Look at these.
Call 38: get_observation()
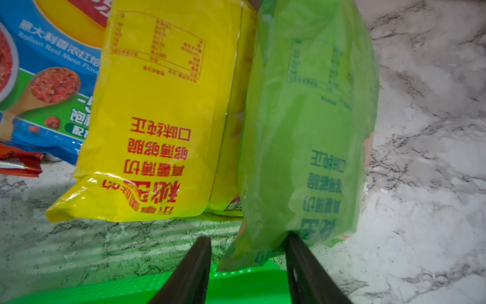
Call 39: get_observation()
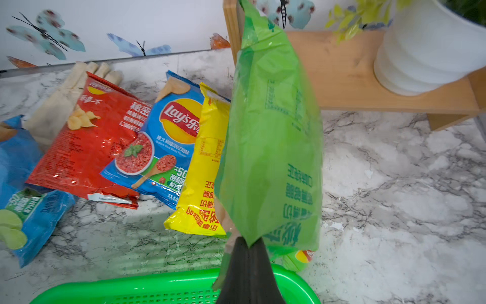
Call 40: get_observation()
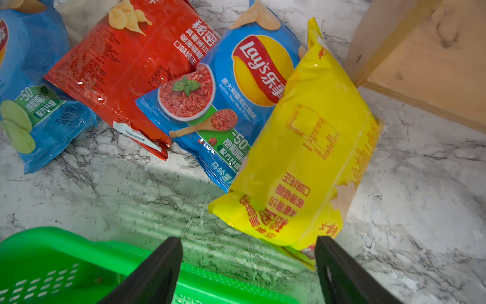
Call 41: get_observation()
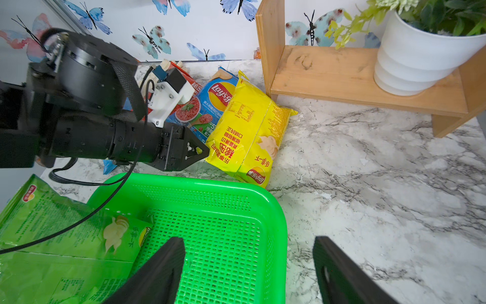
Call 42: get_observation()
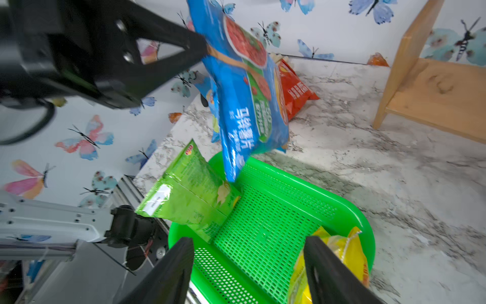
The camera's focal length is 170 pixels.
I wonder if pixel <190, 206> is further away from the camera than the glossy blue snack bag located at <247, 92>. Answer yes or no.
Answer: yes
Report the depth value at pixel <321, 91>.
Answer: Roughly 53 centimetres.
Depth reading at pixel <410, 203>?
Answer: Its depth is about 34 centimetres.
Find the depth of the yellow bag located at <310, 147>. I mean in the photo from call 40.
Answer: 15 centimetres or so.
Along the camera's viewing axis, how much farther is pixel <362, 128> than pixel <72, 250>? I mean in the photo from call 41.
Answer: It's 15 centimetres farther away.
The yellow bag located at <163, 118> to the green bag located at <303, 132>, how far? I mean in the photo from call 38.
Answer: It comes to 8 centimetres.
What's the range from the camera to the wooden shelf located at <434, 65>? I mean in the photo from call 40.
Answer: It's 18 centimetres away.
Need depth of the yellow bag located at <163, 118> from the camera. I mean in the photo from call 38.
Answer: It's 10 centimetres away.
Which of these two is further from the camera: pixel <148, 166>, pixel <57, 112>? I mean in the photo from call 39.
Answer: Pixel <57, 112> is farther.
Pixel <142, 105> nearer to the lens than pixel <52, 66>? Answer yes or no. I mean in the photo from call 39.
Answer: yes
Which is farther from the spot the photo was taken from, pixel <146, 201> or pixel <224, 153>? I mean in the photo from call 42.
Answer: Pixel <146, 201> lies farther out.
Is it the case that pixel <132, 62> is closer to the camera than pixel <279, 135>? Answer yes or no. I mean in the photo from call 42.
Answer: yes
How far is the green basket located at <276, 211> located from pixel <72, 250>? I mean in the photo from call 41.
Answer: Roughly 30 centimetres in a straight line.
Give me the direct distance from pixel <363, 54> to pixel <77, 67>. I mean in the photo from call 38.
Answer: approx 20 centimetres
